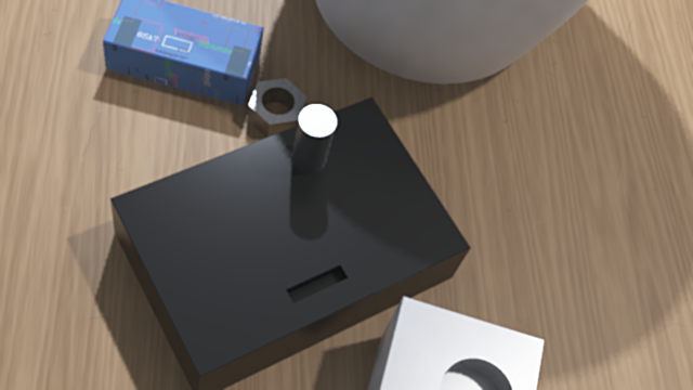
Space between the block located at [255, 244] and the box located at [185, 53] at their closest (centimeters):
4.9
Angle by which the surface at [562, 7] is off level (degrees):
80
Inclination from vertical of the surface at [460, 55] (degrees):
15
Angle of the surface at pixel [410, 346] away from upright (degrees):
90
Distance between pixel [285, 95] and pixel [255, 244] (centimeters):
12.7
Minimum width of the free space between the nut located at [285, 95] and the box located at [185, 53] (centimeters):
0.5
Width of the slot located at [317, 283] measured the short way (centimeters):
0.9
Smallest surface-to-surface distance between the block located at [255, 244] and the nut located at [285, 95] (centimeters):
1.6
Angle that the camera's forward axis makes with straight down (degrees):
30
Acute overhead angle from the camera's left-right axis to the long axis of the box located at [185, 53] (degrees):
12
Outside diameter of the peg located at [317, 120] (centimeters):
2.0
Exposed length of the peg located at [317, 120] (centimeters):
4.0
